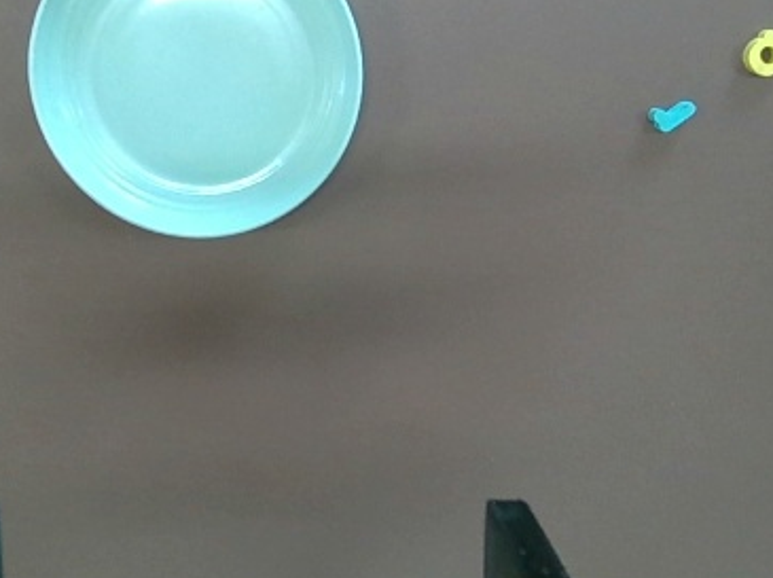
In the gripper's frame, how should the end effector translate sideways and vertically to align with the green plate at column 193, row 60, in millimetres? 53 mm to the left, 122 mm up
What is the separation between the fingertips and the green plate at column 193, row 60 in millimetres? 374 mm
